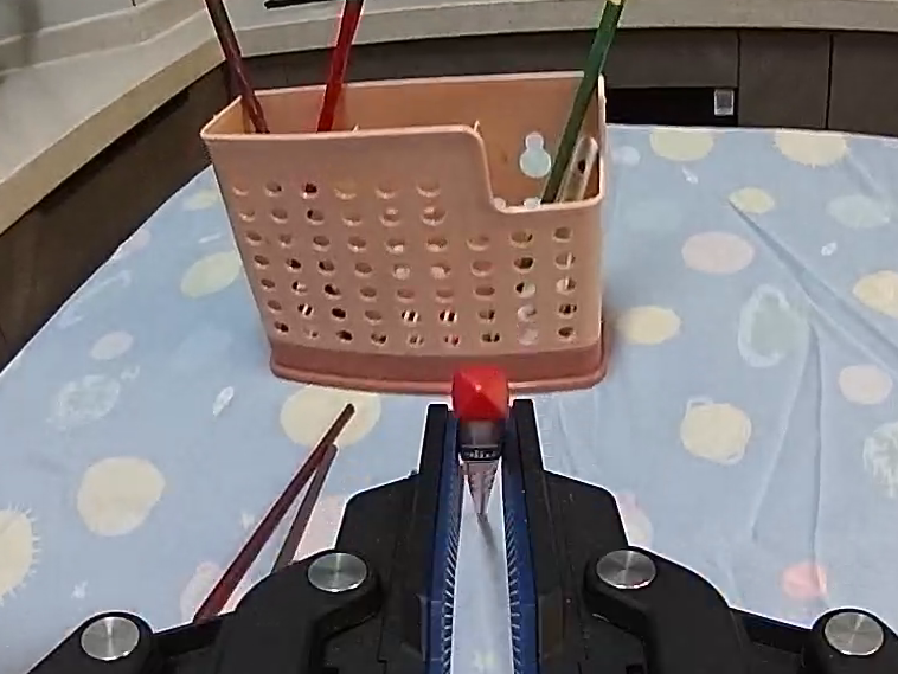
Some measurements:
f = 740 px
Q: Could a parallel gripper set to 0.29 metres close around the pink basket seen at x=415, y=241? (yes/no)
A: Yes.
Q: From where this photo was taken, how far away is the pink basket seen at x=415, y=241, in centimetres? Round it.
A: 33
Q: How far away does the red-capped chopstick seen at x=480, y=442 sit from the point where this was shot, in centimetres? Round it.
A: 12
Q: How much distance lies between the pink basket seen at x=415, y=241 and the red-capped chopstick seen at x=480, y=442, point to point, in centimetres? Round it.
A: 22
